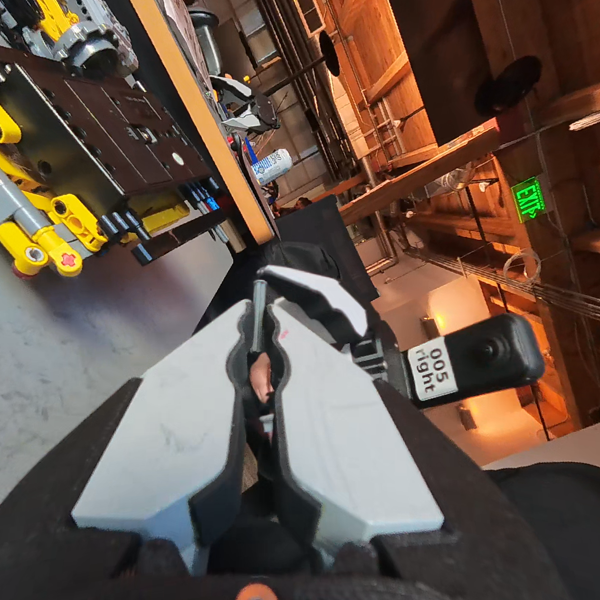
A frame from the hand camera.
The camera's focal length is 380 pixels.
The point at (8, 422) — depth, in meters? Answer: 0.103 meters.
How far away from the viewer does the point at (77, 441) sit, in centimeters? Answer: 7.1 centimeters.
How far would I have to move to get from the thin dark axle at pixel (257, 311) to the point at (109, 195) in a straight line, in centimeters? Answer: 7.8 centimeters.
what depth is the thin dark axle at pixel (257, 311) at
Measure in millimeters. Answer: 130 millimeters.
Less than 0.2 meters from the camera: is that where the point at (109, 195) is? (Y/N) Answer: Y.
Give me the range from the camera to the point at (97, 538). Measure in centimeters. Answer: 5.4 centimeters.
